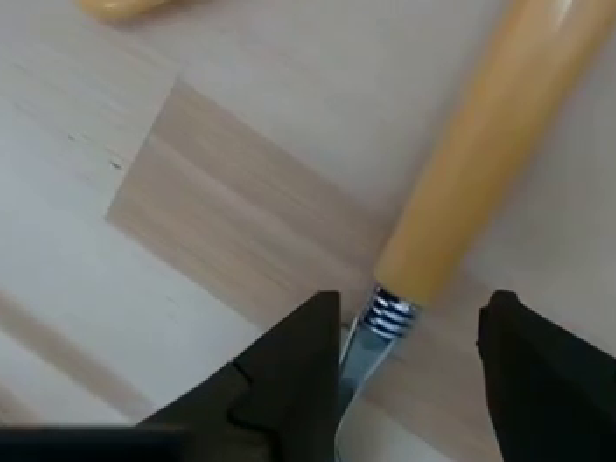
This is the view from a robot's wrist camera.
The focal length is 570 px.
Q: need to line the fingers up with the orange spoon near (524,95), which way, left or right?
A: right
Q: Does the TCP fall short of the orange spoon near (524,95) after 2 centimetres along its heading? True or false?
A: False.
